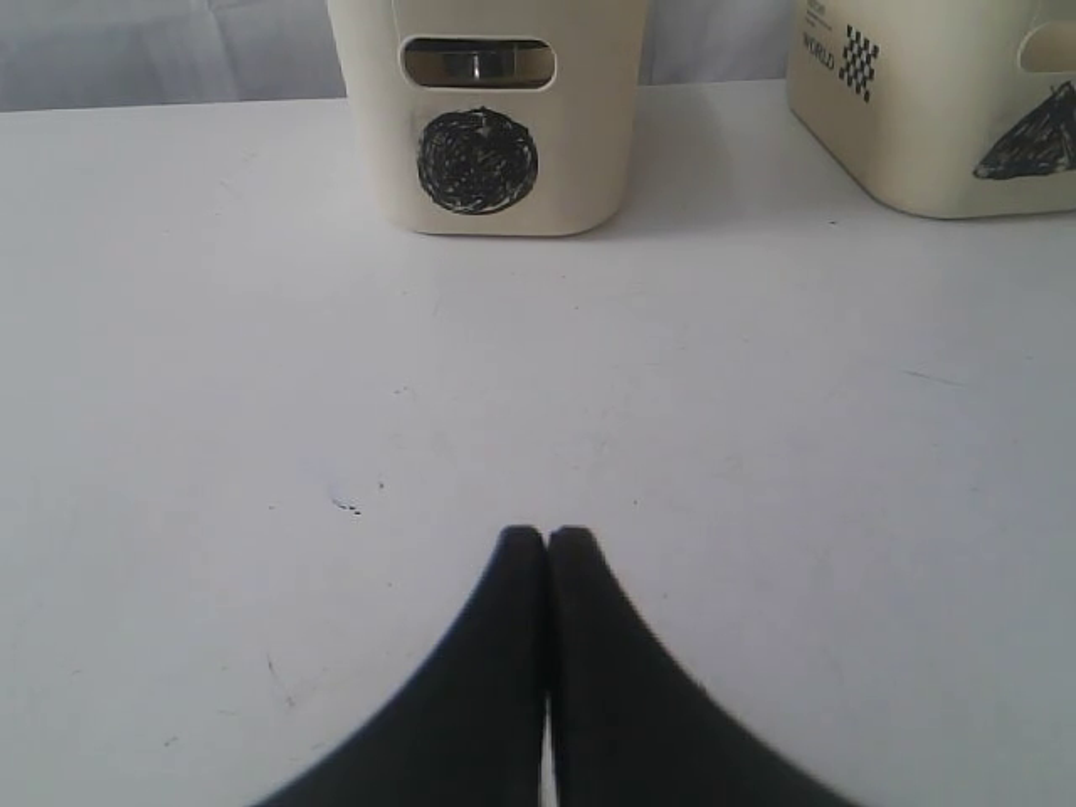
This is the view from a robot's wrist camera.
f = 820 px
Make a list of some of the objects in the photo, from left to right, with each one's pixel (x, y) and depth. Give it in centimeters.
- beige storage bin: [474, 116], 44.2 cm
- beige storage bin: [937, 108], 46.1 cm

